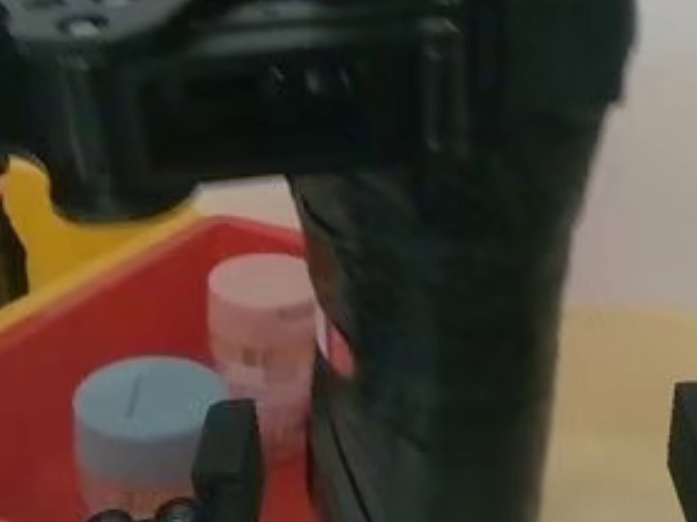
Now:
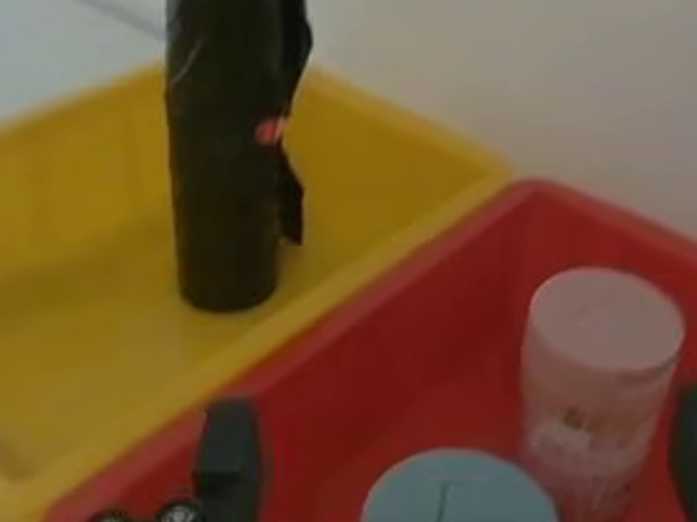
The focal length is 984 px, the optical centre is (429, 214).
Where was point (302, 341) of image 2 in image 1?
[25, 323]
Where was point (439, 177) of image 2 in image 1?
[142, 227]
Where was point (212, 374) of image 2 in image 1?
out of view
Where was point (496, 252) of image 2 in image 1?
[190, 271]
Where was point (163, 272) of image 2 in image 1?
out of view
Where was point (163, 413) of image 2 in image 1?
out of view
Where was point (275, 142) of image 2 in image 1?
out of view
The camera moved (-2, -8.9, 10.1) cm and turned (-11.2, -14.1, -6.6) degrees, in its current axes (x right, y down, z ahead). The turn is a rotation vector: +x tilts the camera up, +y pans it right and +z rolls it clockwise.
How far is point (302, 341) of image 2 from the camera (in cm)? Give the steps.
In image 1: (25, 323)
Lens distortion: small
Without the rotation = (25, 323) rotated by (11.2, 14.1, 6.6) degrees = (288, 98)
Parallax in y = 98 - 341 = -243 px
Pixels from centre = 98 - 214 = -116 px
Depth = (focal length × move down - pixels from centre × move ahead) / parallax = (984 × (-8.9) - (-116) × 10.1) / (-243) = (-8757.6 - (-1171.6)) / (-243) = -7586 / (-243) = 31.2 cm
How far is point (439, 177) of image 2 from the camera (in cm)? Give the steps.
In image 1: (142, 227)
Lens distortion: small
Without the rotation = (142, 227) rotated by (11.2, 14.1, 6.6) degrees = (401, 17)
Parallax in y = 17 - 177 = -160 px
Pixels from centre = 17 - 214 = -197 px
Depth = (focal length × move down - pixels from centre × move ahead) / parallax = (984 × (-8.9) - (-197) × 10.1) / (-160) = (-8757.6 - (-1989.7)) / (-160) = -6767.9 / (-160) = 42.3 cm
